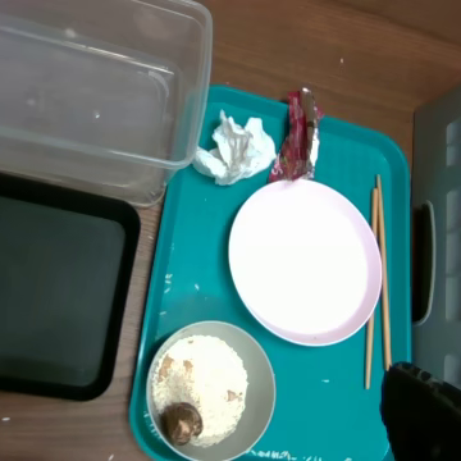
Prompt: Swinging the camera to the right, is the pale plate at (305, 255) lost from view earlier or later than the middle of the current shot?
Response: later

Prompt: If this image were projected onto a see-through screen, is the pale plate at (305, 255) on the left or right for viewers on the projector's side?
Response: right

